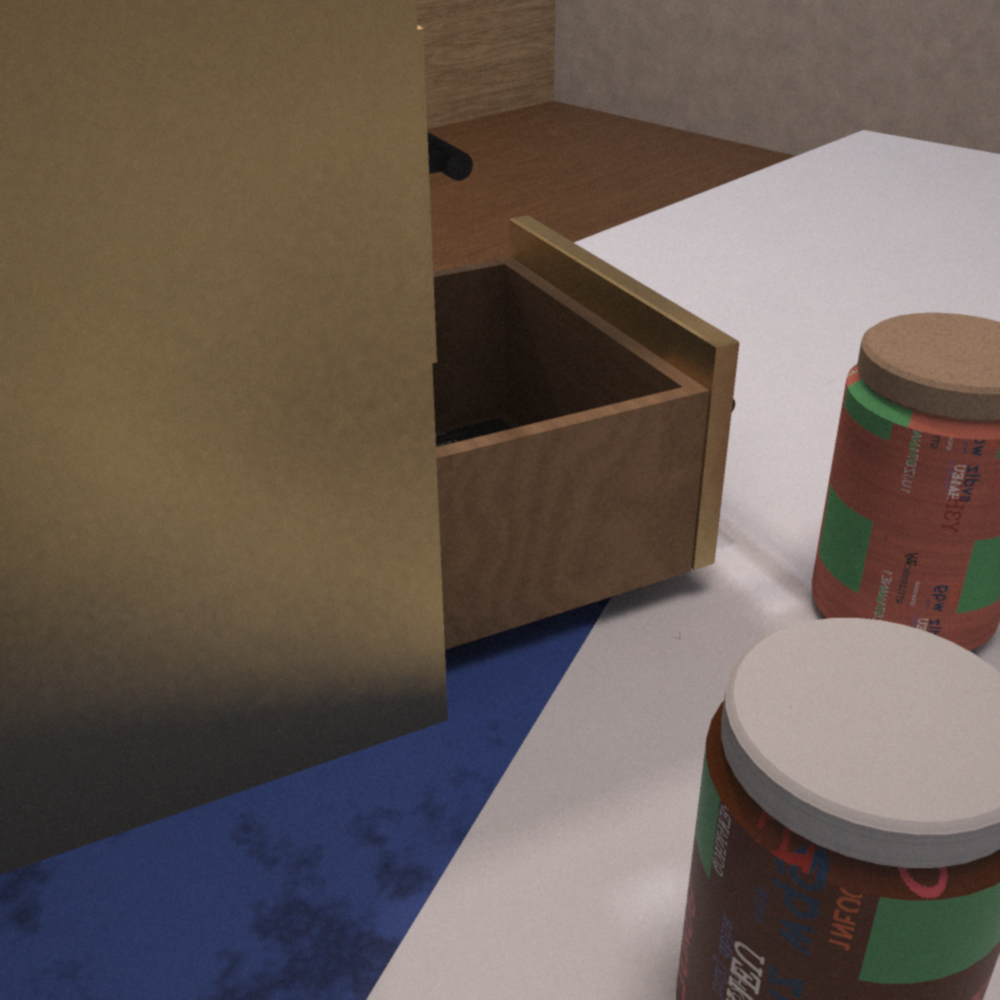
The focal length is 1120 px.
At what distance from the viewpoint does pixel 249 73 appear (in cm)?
31.2

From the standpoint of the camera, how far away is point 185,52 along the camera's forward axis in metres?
0.302

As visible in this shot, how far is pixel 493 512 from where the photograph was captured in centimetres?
46.0

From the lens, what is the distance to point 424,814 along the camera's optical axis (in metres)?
0.426

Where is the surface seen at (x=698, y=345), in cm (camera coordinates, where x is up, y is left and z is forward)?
(6.6, -8.5, 48.1)

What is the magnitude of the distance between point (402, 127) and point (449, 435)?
258 mm

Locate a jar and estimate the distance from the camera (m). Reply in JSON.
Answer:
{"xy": [917, 481], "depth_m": 0.453}

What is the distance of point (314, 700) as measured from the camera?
432 millimetres

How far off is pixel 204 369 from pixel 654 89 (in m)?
4.123

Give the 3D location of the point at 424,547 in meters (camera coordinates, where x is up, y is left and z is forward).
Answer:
(-0.018, 0.028, 0.420)

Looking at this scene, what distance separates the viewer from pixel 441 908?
0.391 m

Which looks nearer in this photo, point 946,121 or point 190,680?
point 190,680

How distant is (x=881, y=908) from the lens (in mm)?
259

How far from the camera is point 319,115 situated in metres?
0.326

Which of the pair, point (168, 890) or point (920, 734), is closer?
point (920, 734)

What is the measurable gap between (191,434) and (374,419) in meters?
0.062

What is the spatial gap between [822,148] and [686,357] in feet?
2.816

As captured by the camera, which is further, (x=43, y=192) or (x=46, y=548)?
(x=46, y=548)
